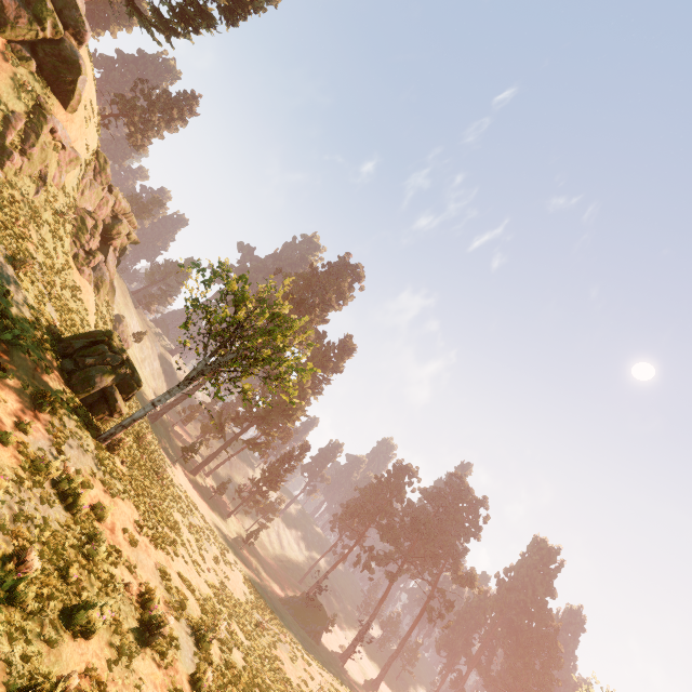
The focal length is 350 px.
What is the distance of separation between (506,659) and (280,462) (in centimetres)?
5808

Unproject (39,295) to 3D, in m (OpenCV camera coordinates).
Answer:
(-13.29, -2.18, 15.00)

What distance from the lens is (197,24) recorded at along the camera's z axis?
82.7 feet

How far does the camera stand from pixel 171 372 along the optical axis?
79750 mm

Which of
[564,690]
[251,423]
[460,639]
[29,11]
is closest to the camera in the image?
[29,11]

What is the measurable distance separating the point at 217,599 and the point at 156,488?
709cm

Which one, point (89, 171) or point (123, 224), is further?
point (123, 224)

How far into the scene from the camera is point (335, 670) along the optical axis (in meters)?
40.3

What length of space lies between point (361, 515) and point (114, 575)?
54.5 metres

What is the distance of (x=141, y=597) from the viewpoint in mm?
9250

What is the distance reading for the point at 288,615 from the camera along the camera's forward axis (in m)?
41.5

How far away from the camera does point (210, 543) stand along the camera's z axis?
27.6 meters

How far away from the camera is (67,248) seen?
22.0 meters

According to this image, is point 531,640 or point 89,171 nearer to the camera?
point 89,171

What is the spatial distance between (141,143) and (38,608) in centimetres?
6086

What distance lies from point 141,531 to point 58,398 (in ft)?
17.9

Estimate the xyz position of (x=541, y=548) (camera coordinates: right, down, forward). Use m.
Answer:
(41.88, 43.51, 74.25)

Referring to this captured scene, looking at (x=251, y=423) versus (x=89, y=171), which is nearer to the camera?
(x=89, y=171)

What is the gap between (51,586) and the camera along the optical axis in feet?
20.5

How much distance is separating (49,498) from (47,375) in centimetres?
535

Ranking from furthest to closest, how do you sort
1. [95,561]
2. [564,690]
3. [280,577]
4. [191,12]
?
1. [564,690]
2. [280,577]
3. [191,12]
4. [95,561]

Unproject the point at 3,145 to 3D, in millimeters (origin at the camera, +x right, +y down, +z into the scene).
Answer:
(-15470, -9067, 15641)

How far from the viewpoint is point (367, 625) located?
53.8 metres
